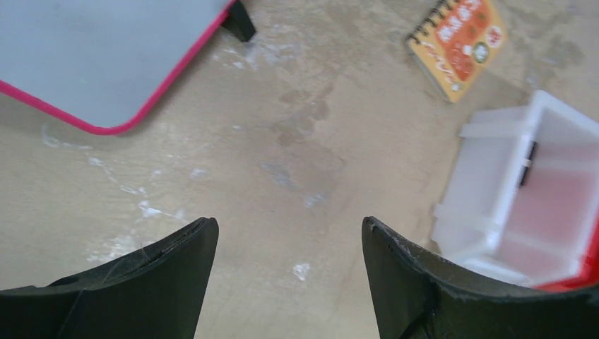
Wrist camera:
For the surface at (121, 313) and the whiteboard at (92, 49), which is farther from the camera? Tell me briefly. The whiteboard at (92, 49) is more distant.
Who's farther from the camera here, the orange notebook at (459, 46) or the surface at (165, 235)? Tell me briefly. The orange notebook at (459, 46) is the farther one.
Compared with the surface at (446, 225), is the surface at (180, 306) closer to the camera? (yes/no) Yes
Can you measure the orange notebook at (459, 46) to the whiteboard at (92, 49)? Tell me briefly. Close to 31.5 centimetres.
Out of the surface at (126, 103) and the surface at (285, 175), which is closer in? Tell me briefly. The surface at (126, 103) is the nearer one.
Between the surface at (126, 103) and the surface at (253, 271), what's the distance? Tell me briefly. Somewhere around 17.3 centimetres.
